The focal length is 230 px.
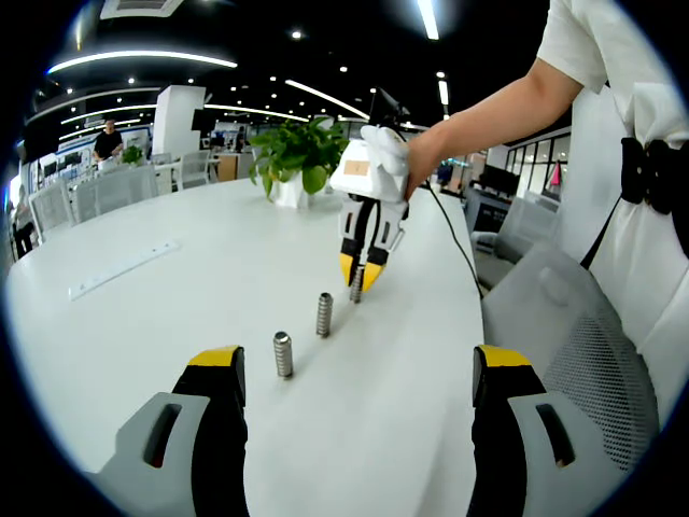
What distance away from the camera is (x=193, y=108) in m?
3.794

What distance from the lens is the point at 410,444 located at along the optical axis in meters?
0.141

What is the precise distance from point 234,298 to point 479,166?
643.6 cm

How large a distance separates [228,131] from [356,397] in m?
7.042

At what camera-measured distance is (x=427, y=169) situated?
264 mm

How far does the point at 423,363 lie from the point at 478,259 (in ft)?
4.659

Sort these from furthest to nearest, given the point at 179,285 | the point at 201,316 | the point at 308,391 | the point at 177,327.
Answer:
the point at 179,285
the point at 201,316
the point at 177,327
the point at 308,391

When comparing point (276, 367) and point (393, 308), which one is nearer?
point (276, 367)

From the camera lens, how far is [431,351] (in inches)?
9.87

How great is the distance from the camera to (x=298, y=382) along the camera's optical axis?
19.1 centimetres

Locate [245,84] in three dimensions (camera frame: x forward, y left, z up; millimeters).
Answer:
(4193, 2778, 4321)

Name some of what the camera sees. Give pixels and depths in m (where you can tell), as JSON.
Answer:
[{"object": "potted plant", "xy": [294, 157], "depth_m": 0.599}, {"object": "spring", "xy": [355, 285], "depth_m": 0.312}, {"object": "white power strip", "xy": [121, 270]}]

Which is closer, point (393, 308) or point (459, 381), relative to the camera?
point (459, 381)

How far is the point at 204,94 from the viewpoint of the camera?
3843 mm

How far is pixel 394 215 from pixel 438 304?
0.175 meters

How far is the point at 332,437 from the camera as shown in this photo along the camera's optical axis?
0.471 ft

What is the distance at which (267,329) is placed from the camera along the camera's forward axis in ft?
0.815

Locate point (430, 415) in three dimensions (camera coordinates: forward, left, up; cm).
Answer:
(17.0, -7.3, -15.6)
